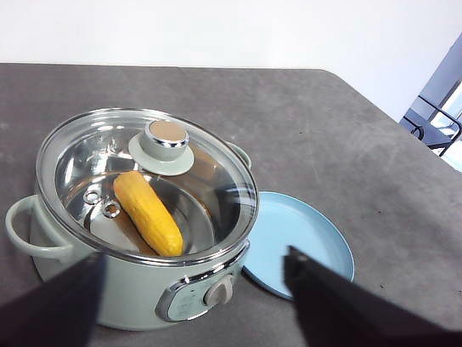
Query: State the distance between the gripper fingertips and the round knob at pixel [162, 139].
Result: About 25.8 centimeters
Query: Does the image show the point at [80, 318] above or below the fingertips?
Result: Below
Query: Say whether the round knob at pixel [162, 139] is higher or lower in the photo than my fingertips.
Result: Higher
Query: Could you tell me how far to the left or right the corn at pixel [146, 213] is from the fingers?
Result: Left by 5.9 centimeters
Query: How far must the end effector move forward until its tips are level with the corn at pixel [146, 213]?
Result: About 29.9 centimeters
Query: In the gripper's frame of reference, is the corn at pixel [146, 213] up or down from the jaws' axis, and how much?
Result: Down by 12.3 centimeters
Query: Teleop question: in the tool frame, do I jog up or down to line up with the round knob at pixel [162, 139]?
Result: Down
